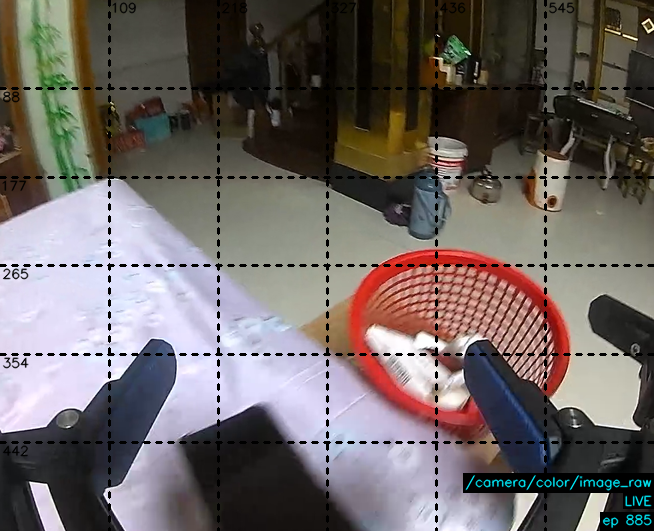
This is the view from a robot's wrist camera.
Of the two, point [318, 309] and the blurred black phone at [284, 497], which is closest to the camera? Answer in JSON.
{"estimate": "blurred black phone at [284, 497]"}

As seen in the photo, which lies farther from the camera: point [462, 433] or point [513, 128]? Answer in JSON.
{"estimate": "point [513, 128]"}

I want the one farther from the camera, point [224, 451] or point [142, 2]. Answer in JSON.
{"estimate": "point [142, 2]"}

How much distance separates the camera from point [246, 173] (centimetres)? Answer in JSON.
{"estimate_cm": 269}

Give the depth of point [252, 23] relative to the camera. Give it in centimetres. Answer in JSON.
{"estimate_cm": 413}

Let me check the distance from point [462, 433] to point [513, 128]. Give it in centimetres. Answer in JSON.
{"estimate_cm": 428}

